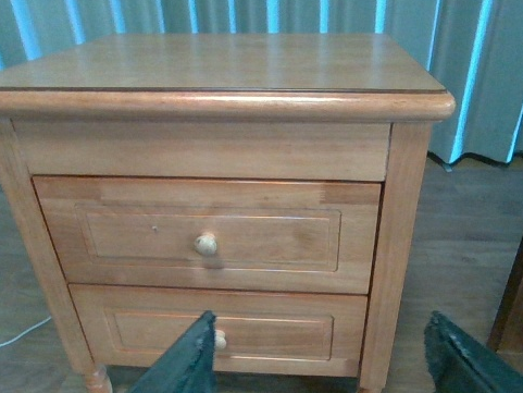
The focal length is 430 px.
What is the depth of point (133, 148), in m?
0.433
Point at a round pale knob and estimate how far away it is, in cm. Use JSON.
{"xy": [206, 243], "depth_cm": 46.6}
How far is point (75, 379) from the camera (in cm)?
72.6
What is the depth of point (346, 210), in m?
0.453
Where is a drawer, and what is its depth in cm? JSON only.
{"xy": [295, 333], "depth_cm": 55.5}
